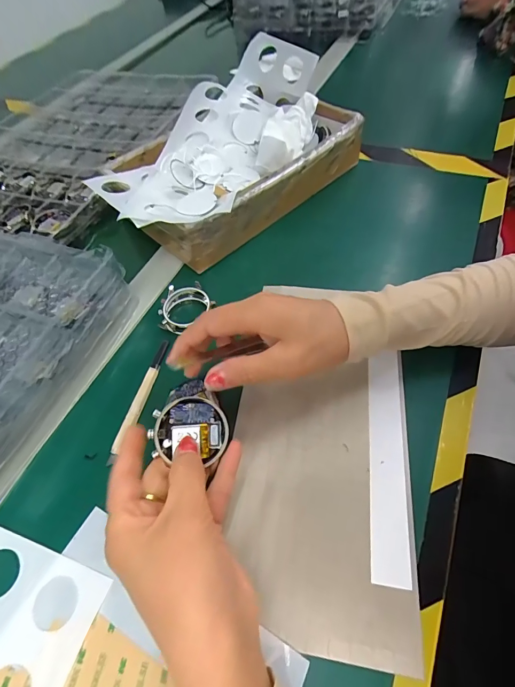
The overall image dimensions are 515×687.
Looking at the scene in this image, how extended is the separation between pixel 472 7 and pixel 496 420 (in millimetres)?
1050

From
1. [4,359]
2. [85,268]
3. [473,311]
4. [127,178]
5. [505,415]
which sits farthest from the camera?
[505,415]

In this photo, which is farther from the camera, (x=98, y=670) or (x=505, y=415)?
(x=505, y=415)

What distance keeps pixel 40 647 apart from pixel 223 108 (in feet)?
1.808

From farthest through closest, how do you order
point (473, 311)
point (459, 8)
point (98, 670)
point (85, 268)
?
point (459, 8)
point (85, 268)
point (473, 311)
point (98, 670)

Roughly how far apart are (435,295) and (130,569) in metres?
0.249

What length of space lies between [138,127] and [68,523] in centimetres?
57.5

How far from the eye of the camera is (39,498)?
0.991 ft

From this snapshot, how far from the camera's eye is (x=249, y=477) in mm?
262

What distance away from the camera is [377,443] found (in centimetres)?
26.4

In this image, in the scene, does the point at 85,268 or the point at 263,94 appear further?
the point at 263,94

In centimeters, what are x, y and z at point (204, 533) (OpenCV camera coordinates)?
(-2.6, 9.4, 17.6)

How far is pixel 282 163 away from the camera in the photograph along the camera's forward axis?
0.403m

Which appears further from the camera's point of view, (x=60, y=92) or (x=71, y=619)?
(x=60, y=92)

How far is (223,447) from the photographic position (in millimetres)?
229

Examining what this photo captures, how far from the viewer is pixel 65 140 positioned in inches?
22.30

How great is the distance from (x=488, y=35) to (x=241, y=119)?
2.090 feet

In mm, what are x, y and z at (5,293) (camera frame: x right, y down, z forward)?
(-247, -49, 349)

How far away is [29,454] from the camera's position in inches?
11.69

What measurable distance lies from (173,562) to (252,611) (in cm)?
4.8

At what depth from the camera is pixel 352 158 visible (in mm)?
472

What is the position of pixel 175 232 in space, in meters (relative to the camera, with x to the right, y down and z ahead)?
(-0.081, -0.110, 0.353)

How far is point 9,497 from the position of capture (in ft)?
0.958
